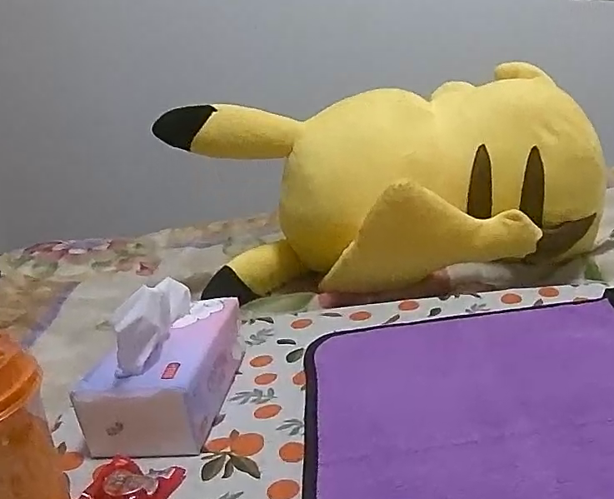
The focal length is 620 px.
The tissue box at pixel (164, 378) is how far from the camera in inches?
About 16.0in.
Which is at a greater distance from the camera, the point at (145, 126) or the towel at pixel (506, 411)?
The point at (145, 126).
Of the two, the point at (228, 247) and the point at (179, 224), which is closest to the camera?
The point at (228, 247).
